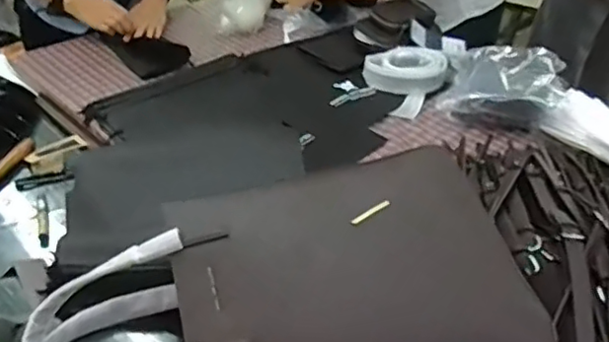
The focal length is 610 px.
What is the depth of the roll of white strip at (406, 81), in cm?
117.2
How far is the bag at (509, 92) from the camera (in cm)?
112.3
